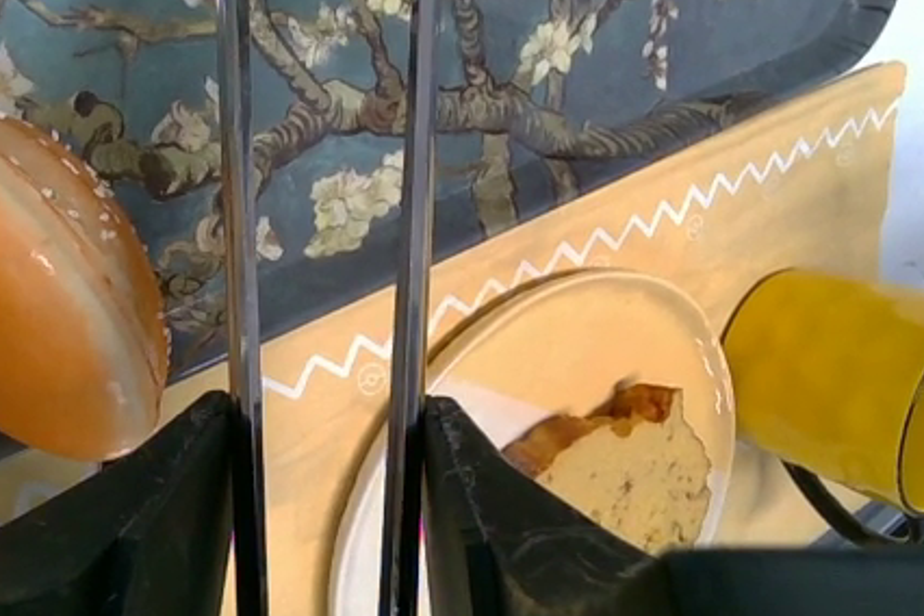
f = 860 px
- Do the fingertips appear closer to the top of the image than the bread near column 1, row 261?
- No.
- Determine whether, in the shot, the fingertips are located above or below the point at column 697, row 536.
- Above.
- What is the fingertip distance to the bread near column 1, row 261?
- 64 millimeters.
